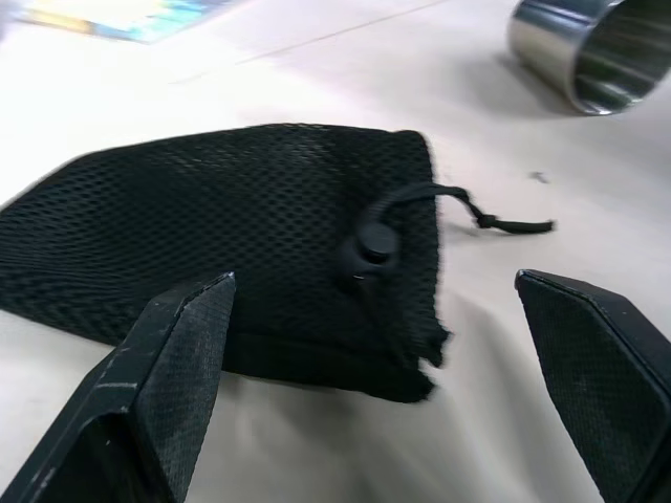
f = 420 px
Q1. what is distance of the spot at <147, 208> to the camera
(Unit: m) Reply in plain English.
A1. The z-distance from the camera to the spot at <147, 208> is 0.138 meters.

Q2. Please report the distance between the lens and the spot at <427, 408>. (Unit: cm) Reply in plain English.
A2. Looking through the camera, the spot at <427, 408> is about 10.2 centimeters away.

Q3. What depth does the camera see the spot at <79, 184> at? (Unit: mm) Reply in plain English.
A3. From where the picture was taken, the spot at <79, 184> is about 145 millimeters away.

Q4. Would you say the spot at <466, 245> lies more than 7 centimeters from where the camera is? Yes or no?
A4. yes

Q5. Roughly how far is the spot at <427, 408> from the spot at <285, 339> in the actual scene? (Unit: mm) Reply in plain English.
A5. From the spot at <427, 408> to the spot at <285, 339> it is 39 millimeters.

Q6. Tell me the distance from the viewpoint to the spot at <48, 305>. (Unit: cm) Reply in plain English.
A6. The distance from the camera to the spot at <48, 305> is 11.4 centimeters.

